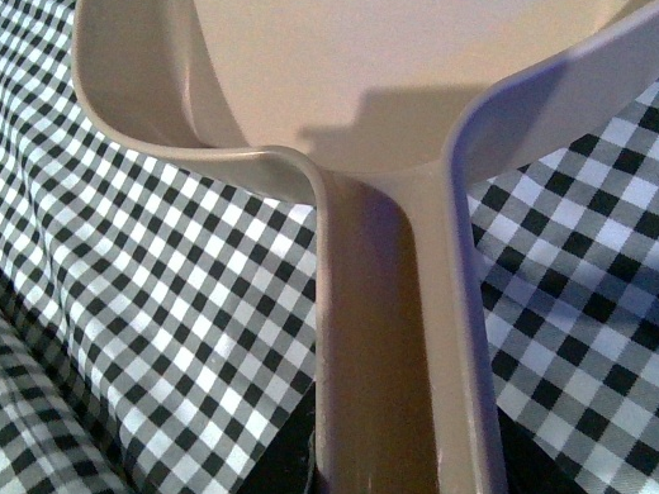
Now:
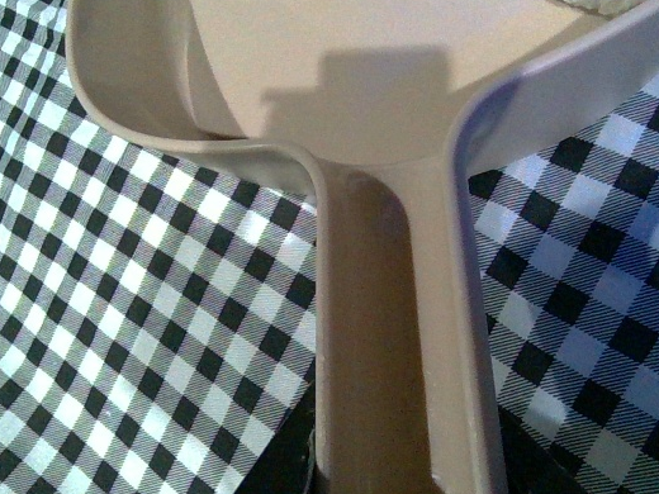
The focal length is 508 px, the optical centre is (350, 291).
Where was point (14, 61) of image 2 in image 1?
hidden
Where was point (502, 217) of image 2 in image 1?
[508, 225]
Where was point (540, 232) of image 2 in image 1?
[534, 236]
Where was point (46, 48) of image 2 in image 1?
hidden
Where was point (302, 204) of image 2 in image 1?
hidden
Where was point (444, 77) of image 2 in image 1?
hidden
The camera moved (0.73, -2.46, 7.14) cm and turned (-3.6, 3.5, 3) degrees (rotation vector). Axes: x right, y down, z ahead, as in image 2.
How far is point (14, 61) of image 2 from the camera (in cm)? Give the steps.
Same point in image 1: hidden, so can't triangulate
Estimated depth ~ 25.6 cm
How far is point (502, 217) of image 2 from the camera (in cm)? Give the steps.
Same point in image 1: (508, 225)
Lens distortion: small
Without the rotation = (508, 225) rotated by (3.6, -3.5, -3) degrees = (472, 186)
Disparity in y = 186 - 217 = -31 px
Pixels from centre = 186 - 291 = -105 px
Depth = (focal length * move down - pixels from centre * move ahead) / disparity = (508 * (-2.46) - (-105) * 7.14) / (-31) = (-1249.68 - (-749.7)) / (-31) = -499.98 / (-31) = 16.1 cm
